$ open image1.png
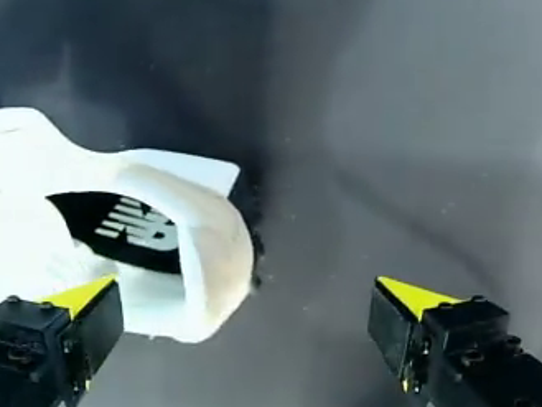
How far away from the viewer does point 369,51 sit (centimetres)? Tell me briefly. 22.9 centimetres or so.
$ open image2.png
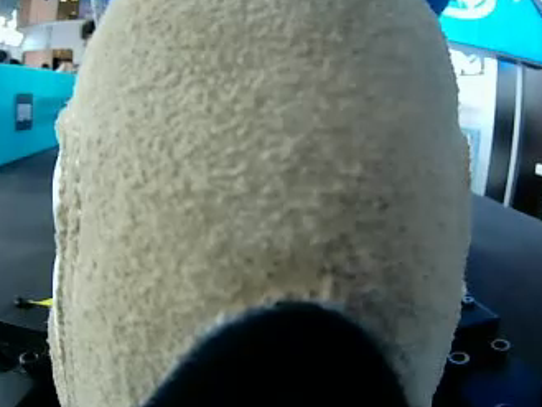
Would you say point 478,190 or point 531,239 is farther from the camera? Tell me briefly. Farther: point 478,190
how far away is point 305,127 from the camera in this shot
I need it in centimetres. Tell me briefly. About 5.5 centimetres.
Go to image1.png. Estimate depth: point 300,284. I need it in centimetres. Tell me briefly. Looks like 25.7 centimetres.
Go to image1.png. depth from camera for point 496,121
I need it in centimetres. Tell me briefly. Approximately 25.3 centimetres.
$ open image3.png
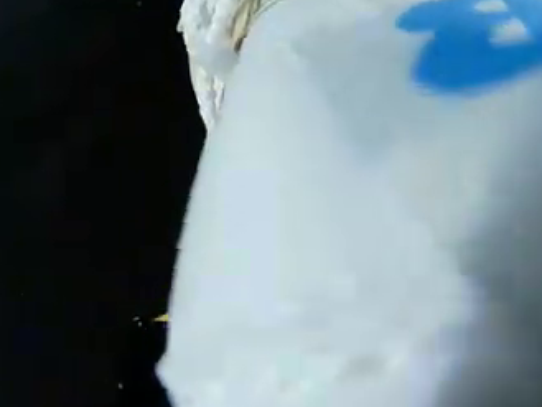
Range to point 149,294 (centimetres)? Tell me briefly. It's about 16.7 centimetres away.
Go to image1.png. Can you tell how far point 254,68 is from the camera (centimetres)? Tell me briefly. The camera is 22.2 centimetres from point 254,68.
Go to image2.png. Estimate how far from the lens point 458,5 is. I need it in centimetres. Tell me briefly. Estimated at 127.2 centimetres.
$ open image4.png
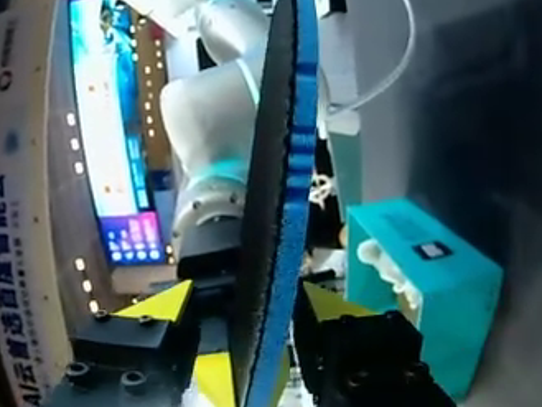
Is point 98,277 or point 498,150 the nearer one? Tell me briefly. Should be point 498,150.
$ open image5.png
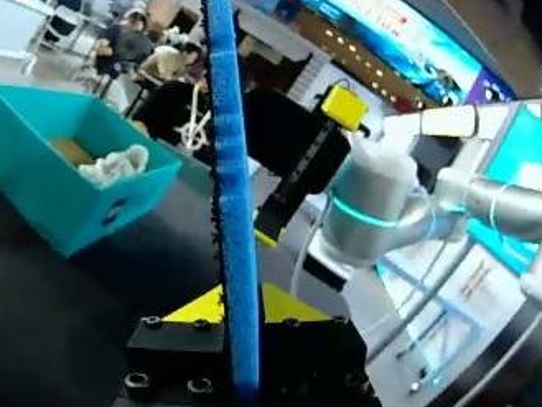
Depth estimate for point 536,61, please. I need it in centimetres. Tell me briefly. Roughly 426.1 centimetres from the viewpoint.
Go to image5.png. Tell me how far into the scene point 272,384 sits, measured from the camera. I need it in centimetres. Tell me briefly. Maybe 7.4 centimetres.
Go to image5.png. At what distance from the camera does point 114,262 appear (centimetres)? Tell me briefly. It's about 55.3 centimetres away.
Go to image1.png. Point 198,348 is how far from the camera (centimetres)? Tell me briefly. Somewhere near 25.8 centimetres.
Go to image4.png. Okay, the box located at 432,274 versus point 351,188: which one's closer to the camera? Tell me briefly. Going with the box located at 432,274.
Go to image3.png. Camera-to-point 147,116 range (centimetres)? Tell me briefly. Maybe 16.2 centimetres.
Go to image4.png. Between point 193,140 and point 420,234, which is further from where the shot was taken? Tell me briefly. Point 420,234, it's more distant.
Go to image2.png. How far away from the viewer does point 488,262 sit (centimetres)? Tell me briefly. That's 22.0 centimetres.
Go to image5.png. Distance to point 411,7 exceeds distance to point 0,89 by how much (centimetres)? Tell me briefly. Roughly 494.6 centimetres.
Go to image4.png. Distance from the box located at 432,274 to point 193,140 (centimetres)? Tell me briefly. 35.9 centimetres
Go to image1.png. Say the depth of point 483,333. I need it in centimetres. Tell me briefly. Roughly 7.1 centimetres from the viewpoint.
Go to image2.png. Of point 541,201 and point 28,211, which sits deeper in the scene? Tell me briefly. Farther: point 541,201
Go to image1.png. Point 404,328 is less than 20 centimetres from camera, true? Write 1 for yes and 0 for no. 1
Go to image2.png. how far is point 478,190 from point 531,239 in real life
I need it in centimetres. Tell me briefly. Best guess: 197.3 centimetres.
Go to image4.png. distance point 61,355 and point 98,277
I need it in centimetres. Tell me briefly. I get 182.6 centimetres.
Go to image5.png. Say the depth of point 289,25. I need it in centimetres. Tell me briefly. 587.5 centimetres, roughly.
